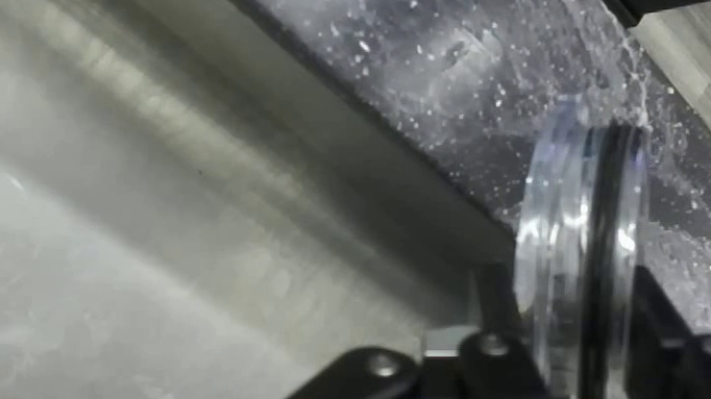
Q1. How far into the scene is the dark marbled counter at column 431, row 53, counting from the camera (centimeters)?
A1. 23.7 cm

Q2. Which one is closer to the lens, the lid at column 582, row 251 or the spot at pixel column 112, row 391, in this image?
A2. the lid at column 582, row 251

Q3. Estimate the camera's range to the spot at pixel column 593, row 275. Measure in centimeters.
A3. 14.8 cm

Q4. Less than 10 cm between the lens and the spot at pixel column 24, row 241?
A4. no

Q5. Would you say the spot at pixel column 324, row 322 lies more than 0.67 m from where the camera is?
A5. no

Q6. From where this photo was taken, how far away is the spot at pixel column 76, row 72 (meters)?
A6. 0.311 m

